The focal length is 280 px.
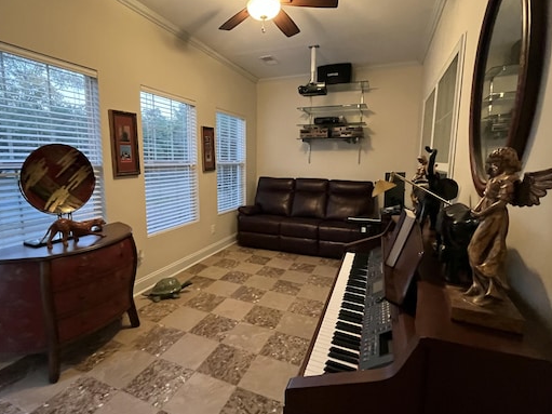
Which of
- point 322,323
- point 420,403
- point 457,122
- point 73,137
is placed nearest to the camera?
point 420,403

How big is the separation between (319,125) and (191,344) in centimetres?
352

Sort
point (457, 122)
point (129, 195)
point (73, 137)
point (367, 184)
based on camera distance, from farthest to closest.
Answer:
point (367, 184) > point (129, 195) > point (73, 137) > point (457, 122)

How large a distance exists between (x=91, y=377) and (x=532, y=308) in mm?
2168

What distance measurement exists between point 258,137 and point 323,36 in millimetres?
2130

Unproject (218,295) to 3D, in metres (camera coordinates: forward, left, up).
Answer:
(2.72, 0.57, -0.86)

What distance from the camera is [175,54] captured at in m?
2.93

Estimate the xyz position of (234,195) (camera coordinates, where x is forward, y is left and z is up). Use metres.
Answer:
(4.47, 0.68, 0.20)

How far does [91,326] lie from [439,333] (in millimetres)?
1997

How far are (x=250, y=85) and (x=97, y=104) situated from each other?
279cm

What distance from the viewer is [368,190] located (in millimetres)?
4174

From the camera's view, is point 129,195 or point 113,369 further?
point 129,195

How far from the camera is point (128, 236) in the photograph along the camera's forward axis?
2.02 meters

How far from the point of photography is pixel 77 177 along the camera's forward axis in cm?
188

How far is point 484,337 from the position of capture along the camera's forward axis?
2.06ft

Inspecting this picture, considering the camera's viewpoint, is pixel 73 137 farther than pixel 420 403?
Yes

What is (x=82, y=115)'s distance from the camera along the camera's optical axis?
2.16 meters

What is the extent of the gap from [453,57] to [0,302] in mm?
3227

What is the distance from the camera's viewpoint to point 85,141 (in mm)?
2215

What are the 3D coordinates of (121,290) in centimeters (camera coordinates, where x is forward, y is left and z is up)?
(198, 111, -59)

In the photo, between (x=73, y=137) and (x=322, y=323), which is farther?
(x=73, y=137)

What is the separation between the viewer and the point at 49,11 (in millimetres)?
1834

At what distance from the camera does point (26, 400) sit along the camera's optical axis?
1.52 m
